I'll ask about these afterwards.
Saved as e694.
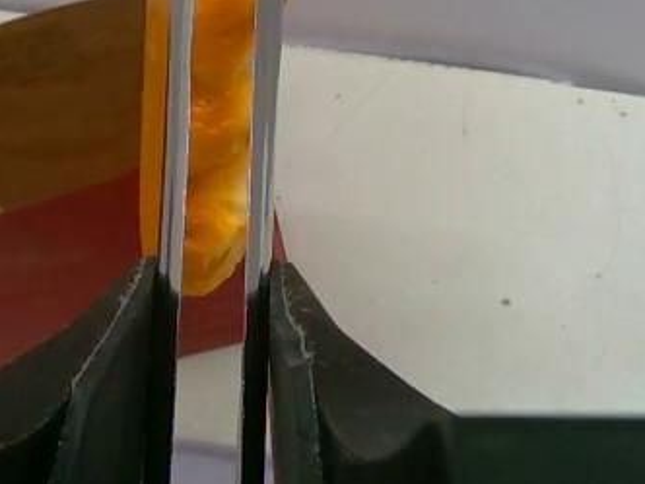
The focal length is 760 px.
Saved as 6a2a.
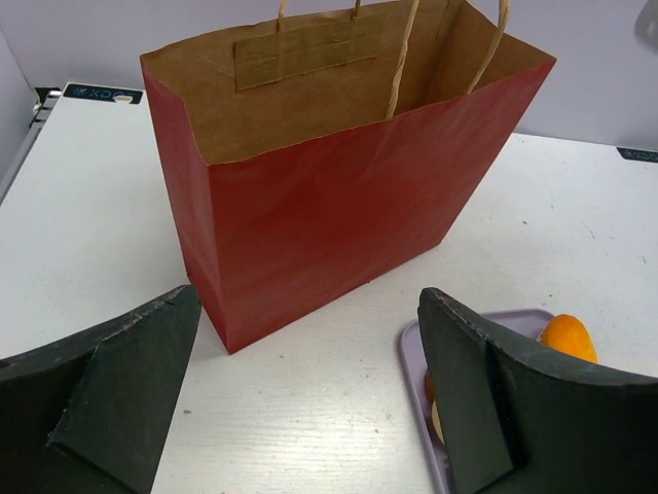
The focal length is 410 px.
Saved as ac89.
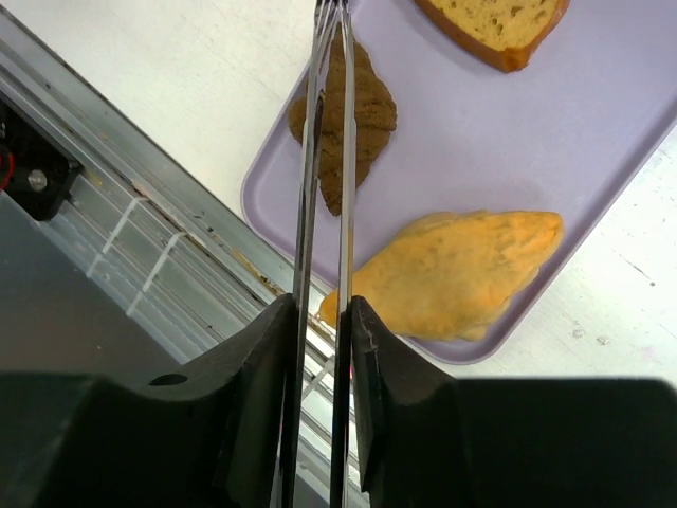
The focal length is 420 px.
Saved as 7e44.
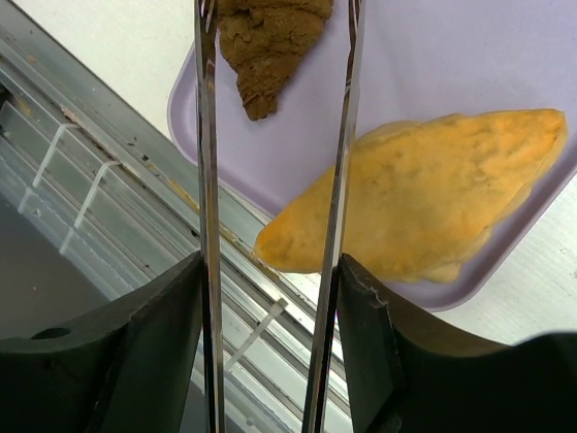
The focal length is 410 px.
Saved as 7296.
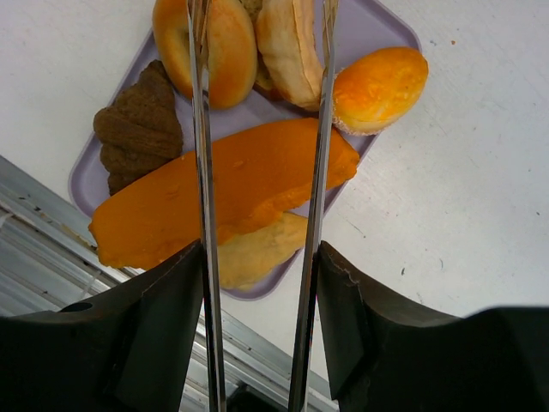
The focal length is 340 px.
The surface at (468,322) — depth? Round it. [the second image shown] From the lens, the surface at (468,322) is about 10 centimetres away.
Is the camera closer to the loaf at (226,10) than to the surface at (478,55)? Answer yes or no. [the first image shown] yes
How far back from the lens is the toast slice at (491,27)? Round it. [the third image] The depth of the toast slice at (491,27) is 25 centimetres.
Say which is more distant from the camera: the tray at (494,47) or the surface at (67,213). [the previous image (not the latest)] Of the two, the tray at (494,47) and the surface at (67,213), the farther is the surface at (67,213).
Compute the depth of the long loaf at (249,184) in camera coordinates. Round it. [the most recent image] The depth of the long loaf at (249,184) is 26 centimetres.
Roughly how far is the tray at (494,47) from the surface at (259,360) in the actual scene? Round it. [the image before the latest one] The tray at (494,47) and the surface at (259,360) sit about 25 centimetres from each other.
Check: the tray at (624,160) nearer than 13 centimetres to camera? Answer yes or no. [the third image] no
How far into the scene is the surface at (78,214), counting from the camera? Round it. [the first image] The surface at (78,214) sits 40 centimetres from the camera.
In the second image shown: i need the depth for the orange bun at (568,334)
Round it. The camera is separated from the orange bun at (568,334) by 44 centimetres.
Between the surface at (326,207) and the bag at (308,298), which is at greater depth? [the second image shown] Comparing the surface at (326,207) with the bag at (308,298), the object at greater depth is the bag at (308,298).
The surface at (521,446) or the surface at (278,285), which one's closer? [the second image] Comparing how far the surface at (278,285) and the surface at (521,446) are from the camera, the nearer is the surface at (521,446).
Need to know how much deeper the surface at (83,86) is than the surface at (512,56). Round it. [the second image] Relative to the camera, the surface at (83,86) is deeper than the surface at (512,56) by 26 centimetres.
